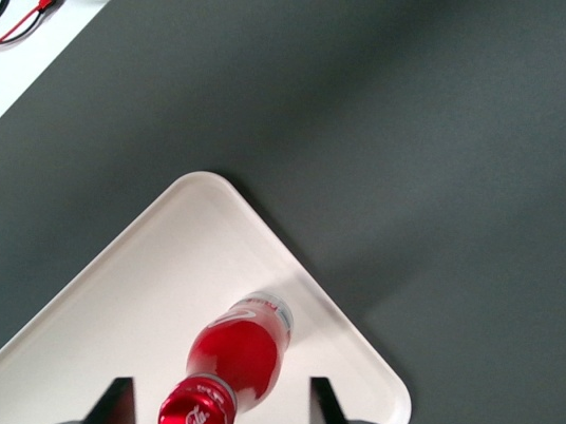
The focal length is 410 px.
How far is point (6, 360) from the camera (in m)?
0.37
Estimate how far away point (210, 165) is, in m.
0.33
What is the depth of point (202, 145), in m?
0.34
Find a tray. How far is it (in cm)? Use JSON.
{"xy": [199, 250], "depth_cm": 33.6}
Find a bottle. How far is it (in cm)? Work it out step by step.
Position in the image: (233, 363)
Edges: (192, 344), (257, 403)
Size in the image = sqrt((257 - 192)**2 + (403 - 344)**2) = 88 px
Real size ~ 4.4 cm
Depth = focal length * real size / size in the image = 410 * 4.4 / 88 = 20.5 cm
